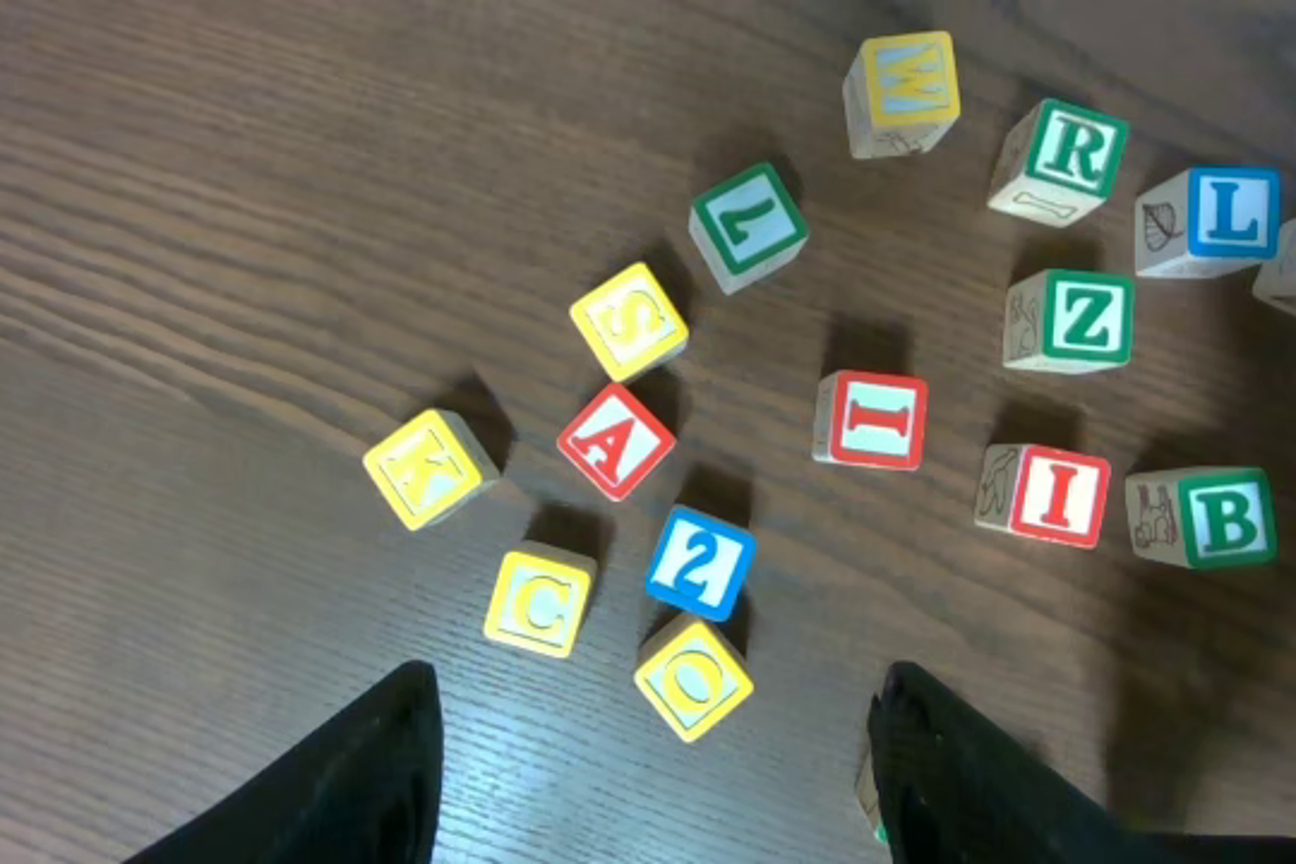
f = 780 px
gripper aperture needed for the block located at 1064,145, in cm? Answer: 3.8
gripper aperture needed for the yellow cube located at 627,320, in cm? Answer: 3.0
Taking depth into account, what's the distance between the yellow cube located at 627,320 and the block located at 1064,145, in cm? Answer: 15.7
